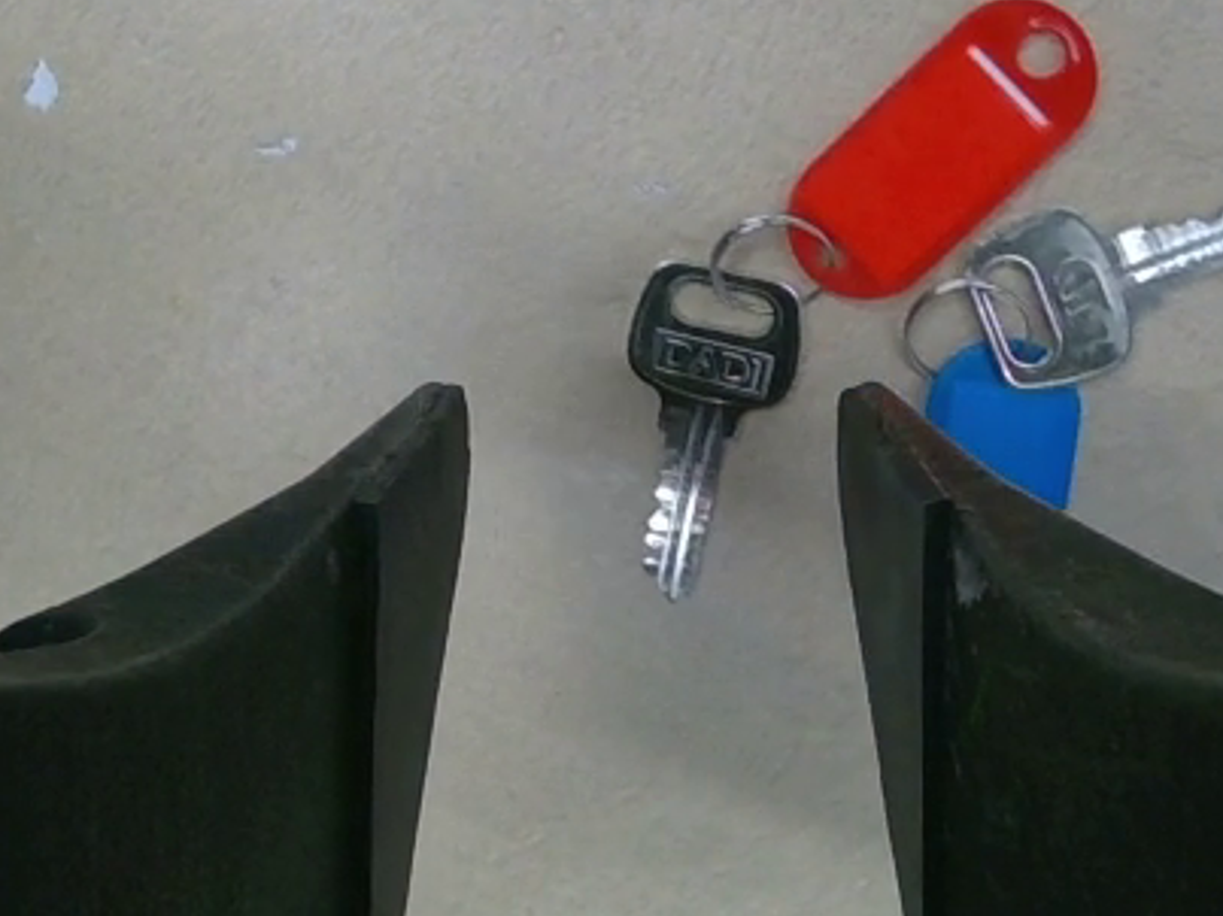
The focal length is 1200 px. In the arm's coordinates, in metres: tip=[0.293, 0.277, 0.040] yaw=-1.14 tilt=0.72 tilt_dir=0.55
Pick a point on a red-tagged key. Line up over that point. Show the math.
Red-tagged key: pixel (987, 107)
Where the gripper would land: (670, 360)
Gap right in the image ≈ 0.043 m
Gap up in the image ≈ 0.036 m
Image right, in the arm's axes = (cos(yaw), sin(yaw)) = (cos(-1.14), sin(-1.14)) = (0.418, -0.909)
Image up, in the arm's axes = (-sin(yaw), cos(yaw)) = (0.909, 0.418)
Move = gap right · image right + gap up · image up = 0.043 · (0.418, -0.909) + 0.036 · (0.909, 0.418) = (0.051, -0.024) m
Goal = tip + move = (0.293, 0.277) + (0.051, -0.024) = (0.344, 0.253) m
Length of the move = √(0.051² + (-0.024)²) = 0.056 m
Lined up to begin with (within 0.02 m)? 0.056 ≥ 0.02, so no
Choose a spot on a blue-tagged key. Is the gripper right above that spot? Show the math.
Blue-tagged key: pixel (1021, 432)
Where the gripper would land: (670, 360)
Gap right in the image ≈ 0.050 m
Gap up in the image ≈ -0.009 m
Image right, in the arm's axes = (cos(yaw), sin(yaw)) = (cos(-1.14), sin(-1.14)) = (0.418, -0.909)
Image up, in the arm's axes = (-sin(yaw), cos(yaw)) = (0.909, 0.418)
Move = gap right · image right + gap up · image up = 0.050 · (0.418, -0.909) + (-0.009) · (0.909, 0.418) = (0.013, -0.049) m
Goal = tip + move = (0.293, 0.277) + (0.013, -0.049) = (0.306, 0.228) m
Length of the move = √(0.013² + (-0.049)²) = 0.051 m
Lined up (within 0.02 m)? 0.051 ≥ 0.02, so no
